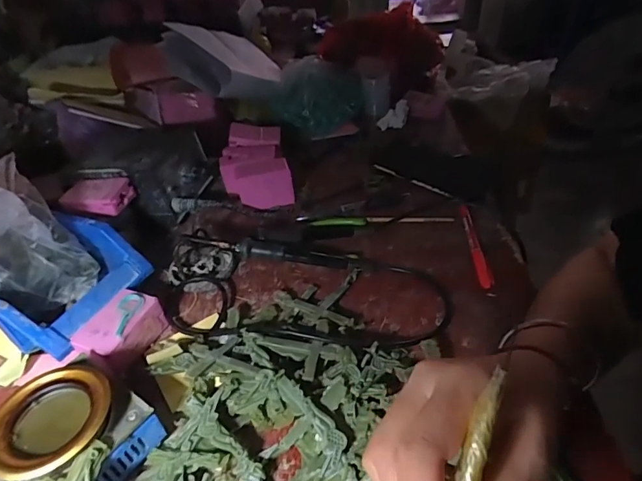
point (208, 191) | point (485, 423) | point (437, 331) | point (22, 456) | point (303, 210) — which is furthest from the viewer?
point (208, 191)

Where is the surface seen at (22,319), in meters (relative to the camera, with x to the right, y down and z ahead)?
(-0.248, 0.065, 0.366)

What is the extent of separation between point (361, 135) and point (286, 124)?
123 mm

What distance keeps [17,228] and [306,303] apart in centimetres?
26.7

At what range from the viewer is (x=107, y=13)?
81.2 cm

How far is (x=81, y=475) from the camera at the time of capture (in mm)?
273

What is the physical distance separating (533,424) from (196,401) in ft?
0.803

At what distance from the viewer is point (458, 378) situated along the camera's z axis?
20.3 cm

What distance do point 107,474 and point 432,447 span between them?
23.7 cm

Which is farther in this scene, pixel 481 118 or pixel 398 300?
pixel 481 118

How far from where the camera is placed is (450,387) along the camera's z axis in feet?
0.657

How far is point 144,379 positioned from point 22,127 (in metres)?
0.459

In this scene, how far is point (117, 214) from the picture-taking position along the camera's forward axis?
19.06 inches

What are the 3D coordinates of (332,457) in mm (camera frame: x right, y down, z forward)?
(8, 150, 300)

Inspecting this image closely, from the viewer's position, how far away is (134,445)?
0.311 meters

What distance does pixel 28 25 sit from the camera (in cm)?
86.8

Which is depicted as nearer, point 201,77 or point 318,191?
point 318,191

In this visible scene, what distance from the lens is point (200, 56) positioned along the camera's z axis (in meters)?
0.662

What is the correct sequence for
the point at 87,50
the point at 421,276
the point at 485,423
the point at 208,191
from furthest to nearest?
the point at 87,50 → the point at 208,191 → the point at 421,276 → the point at 485,423

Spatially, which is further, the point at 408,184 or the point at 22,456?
the point at 408,184

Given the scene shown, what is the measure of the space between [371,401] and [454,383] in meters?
0.148

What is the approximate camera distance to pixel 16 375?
399 millimetres

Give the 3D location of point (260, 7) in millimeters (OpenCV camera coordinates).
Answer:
(-143, -555, 1036)
